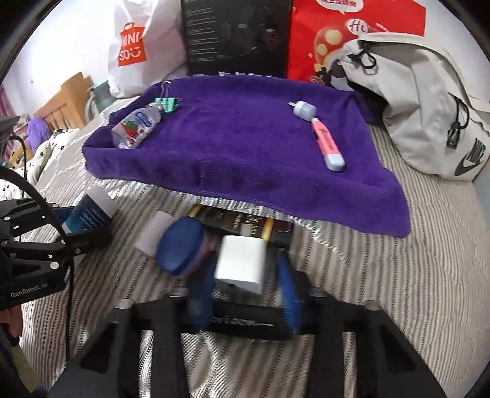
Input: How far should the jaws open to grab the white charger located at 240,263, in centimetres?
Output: 2.6
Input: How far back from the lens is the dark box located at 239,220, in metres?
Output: 0.132
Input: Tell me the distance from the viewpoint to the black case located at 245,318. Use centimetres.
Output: 9.3
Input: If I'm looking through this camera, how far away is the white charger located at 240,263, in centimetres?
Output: 9.9
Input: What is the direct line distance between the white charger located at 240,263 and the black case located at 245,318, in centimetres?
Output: 3.3
